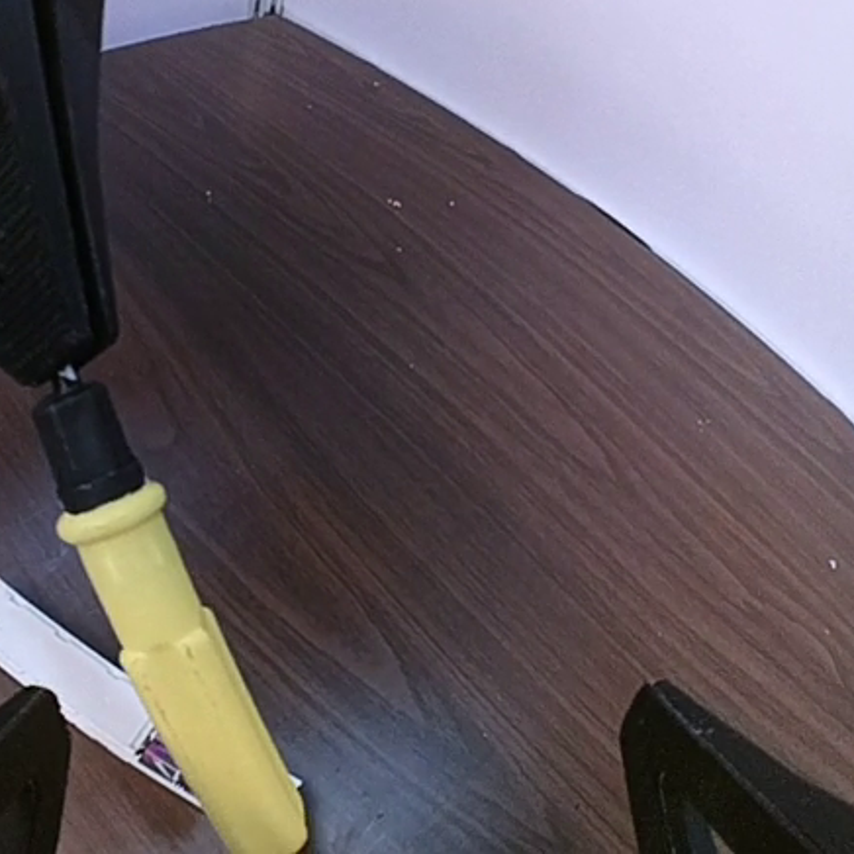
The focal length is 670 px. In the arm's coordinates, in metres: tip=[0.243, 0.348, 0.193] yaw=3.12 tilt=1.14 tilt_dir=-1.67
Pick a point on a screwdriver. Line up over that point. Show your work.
Screwdriver: pixel (181, 668)
Going straight down, the gripper lands at: (278, 813)
Error right in the image ≈ -0.027 m
Error up in the image ≈ 0.010 m
Image right, in the arm's axes = (cos(yaw), sin(yaw)) = (cos(3.12), sin(3.12)) = (-1.000, 0.022)
Image up, in the arm's axes = (-sin(yaw), cos(yaw)) = (-0.022, -1.000)
Move = error right × image right + error up × image up = -0.027 × (-1.000, 0.022) + 0.010 × (-0.022, -1.000) = (0.027, -0.011) m
New position = tip + move = (0.243, 0.348) + (0.027, -0.011) = (0.270, 0.337) m
Distance to move = √(0.027² + (-0.011)²) = 0.029 m
Lined up before the move (within 0.02 m)? 0.029 ≥ 0.02, so no
